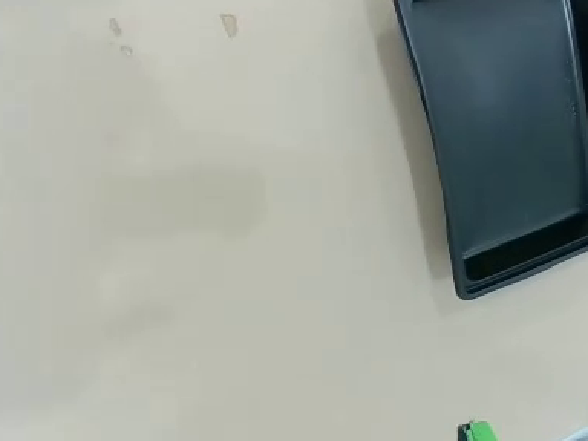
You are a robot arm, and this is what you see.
1. whether point 303,385 is farther from the viewer than point 172,212
True or false?
True
2. Depth estimate for point 492,97, please.
About 12 in.
3. Find the distance between point 161,293 and the camera.
I'd say 12 in.
4. Say the depth of point 334,182.
The depth is 12 in.
